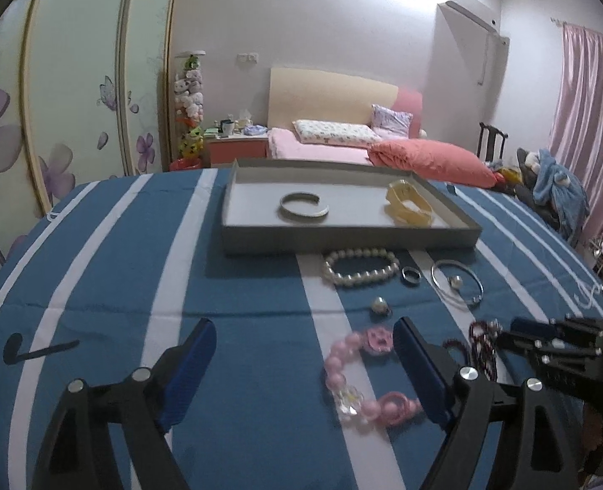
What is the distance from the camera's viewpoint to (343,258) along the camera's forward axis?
26.2cm

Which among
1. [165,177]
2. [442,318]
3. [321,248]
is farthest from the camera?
[165,177]

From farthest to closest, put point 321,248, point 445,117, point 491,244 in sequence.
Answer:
point 445,117 → point 491,244 → point 321,248

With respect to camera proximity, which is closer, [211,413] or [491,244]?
[211,413]

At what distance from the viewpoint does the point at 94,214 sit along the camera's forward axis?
0.296m

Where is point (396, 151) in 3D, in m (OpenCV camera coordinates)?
(0.523, -0.522, 1.306)

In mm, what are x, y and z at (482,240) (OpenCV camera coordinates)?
(283, -10, 332)

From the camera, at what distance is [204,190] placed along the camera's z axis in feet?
1.215

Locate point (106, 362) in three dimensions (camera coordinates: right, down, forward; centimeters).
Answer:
(-14.4, 8.4, 13.5)

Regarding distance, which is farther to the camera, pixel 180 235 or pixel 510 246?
pixel 510 246

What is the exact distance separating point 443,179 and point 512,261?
43.18 inches

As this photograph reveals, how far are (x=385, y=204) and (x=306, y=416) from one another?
12.87 inches

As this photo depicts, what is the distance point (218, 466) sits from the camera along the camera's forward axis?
99 millimetres

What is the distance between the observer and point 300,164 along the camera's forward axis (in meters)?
0.415

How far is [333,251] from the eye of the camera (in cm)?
26.5

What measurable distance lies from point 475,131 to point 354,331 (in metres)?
3.381

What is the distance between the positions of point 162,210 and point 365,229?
0.860ft

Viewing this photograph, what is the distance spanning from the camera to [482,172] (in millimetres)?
1216

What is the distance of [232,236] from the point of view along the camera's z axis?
0.236 metres

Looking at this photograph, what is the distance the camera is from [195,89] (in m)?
1.629

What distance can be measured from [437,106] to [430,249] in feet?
9.012

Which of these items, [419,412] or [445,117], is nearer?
[419,412]

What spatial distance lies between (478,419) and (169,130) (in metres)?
2.393
